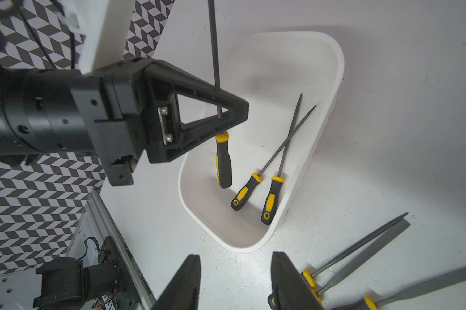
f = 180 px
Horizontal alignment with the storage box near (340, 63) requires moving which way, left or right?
right

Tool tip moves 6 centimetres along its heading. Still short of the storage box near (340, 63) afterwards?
yep

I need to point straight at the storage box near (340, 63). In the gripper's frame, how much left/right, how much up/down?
right: 11.3 centimetres, up: 8.6 centimetres

